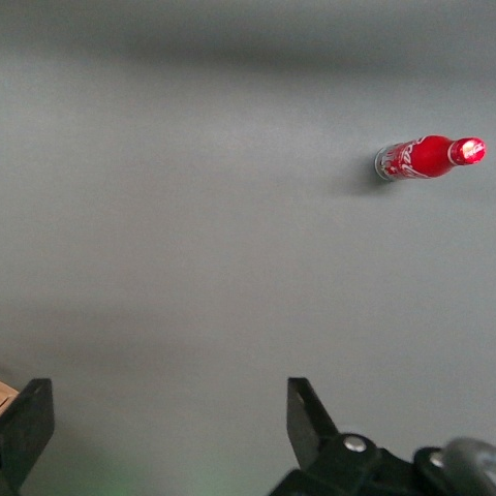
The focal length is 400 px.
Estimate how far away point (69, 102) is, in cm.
58.5
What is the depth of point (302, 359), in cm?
62.8
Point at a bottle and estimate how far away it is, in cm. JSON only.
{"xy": [428, 157], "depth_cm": 46.3}
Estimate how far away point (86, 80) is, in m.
0.580
